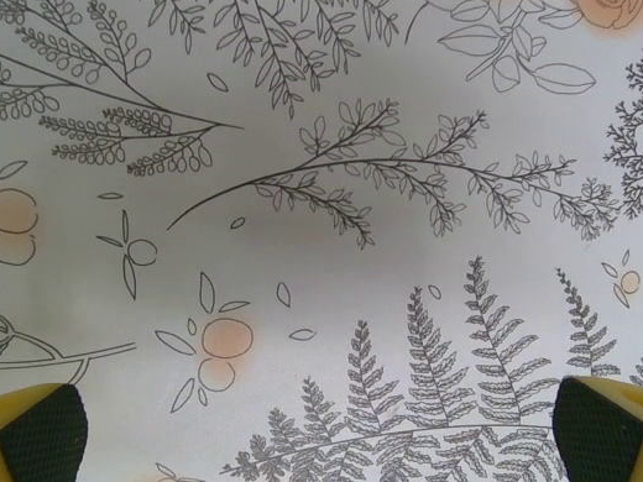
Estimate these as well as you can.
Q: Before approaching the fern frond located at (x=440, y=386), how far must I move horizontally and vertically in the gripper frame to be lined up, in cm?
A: right by 3.7; down by 3.2
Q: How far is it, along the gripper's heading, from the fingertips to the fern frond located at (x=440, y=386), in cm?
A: 3.6
